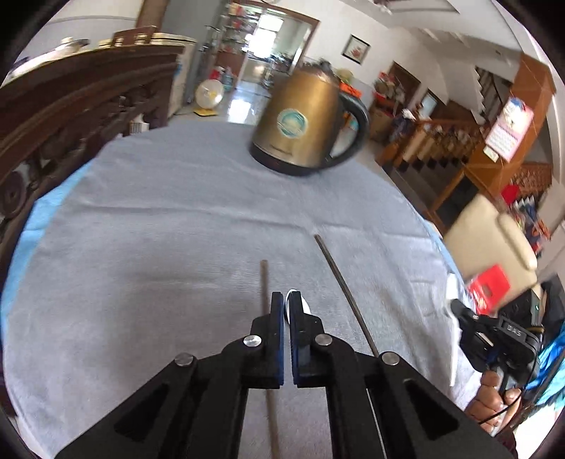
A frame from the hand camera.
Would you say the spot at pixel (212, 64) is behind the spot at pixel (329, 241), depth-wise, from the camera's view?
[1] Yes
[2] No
[1] Yes

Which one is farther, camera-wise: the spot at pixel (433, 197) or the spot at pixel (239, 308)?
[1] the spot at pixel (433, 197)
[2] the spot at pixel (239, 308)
[1] the spot at pixel (433, 197)

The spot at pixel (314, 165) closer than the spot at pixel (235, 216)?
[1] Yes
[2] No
[2] No

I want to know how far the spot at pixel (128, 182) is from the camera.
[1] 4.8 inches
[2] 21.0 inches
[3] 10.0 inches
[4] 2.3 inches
[3] 10.0 inches

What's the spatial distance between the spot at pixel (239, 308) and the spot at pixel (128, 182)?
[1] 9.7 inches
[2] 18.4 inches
[1] 9.7 inches

